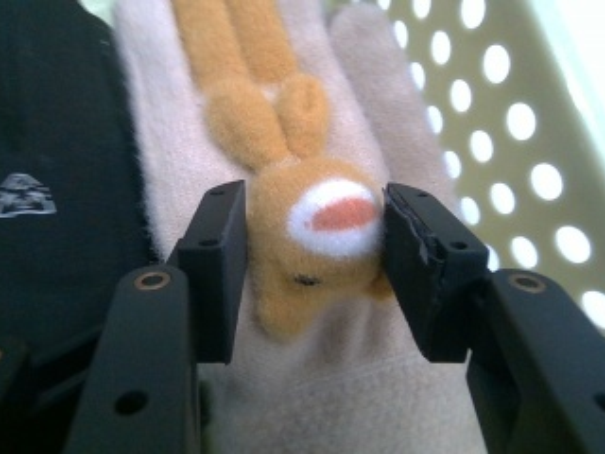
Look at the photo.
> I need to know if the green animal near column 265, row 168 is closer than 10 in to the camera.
I don't see any green animal in this image.
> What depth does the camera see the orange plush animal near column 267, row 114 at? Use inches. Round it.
Approximately 5 in.
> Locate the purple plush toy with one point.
I can't answer that: there isn't a purple plush toy in the photo.
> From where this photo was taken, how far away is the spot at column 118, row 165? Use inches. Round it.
Approximately 5 in.
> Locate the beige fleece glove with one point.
column 163, row 133
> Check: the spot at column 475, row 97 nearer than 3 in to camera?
No.
